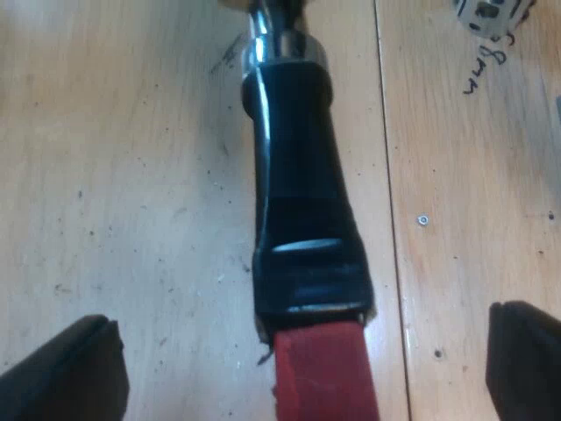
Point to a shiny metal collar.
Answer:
(280, 43)

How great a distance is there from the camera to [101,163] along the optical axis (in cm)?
31.0

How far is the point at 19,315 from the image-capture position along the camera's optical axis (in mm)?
286

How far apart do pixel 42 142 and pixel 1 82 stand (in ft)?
0.168

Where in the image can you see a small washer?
[423,219]

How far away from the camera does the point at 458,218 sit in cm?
29.1

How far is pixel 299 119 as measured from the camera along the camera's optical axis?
0.411 feet

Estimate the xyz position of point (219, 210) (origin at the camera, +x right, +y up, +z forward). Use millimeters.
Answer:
(-38, 7, 299)

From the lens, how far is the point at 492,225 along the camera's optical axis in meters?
0.289

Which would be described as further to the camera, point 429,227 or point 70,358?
point 429,227

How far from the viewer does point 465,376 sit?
0.268 meters

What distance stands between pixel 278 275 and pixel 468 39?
27.1cm

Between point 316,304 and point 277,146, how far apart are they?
3.9 cm

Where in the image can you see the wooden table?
(114, 175)

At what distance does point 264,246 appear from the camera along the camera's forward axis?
0.365ft

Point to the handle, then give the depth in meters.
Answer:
(298,175), 0.118 meters

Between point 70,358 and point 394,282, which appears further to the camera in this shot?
point 394,282

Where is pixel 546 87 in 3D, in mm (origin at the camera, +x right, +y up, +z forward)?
(150, 79, 311)

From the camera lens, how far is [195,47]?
330 millimetres

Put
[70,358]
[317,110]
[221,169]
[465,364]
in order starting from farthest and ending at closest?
[221,169]
[465,364]
[317,110]
[70,358]

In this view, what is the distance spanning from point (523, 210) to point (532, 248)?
22 mm
